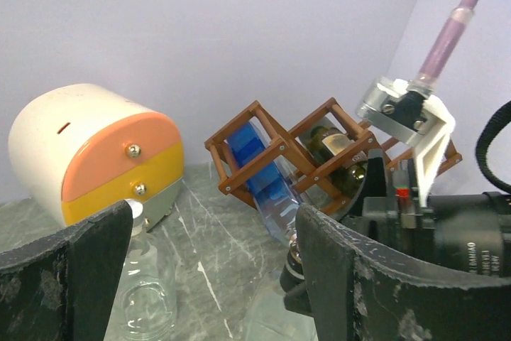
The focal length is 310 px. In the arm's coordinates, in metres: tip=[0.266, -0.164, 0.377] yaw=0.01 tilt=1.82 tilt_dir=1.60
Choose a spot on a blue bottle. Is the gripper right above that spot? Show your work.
Blue bottle: at (260, 175)
Spot straight below the gripper: below the picture
Error right in the picture ≈ 0.077 m
Error up in the picture ≈ 0.288 m
Picture right, in the arm's axes = (cos(yaw), sin(yaw)) = (cos(0.01), sin(0.01)) = (1.000, 0.010)
Picture up, in the arm's axes = (-sin(yaw), cos(yaw)) = (-0.010, 1.000)
Move = error right × picture right + error up × picture up = 0.077 × (1.000, 0.010) + 0.288 × (-0.010, 1.000) = (0.074, 0.289) m
New position = tip + move = (0.266, -0.164) + (0.074, 0.289) = (0.340, 0.125) m
Length of the move = √(0.074² + 0.289²) = 0.298 m
Lined up (within 0.02 m)? 0.298 ≥ 0.02, so no
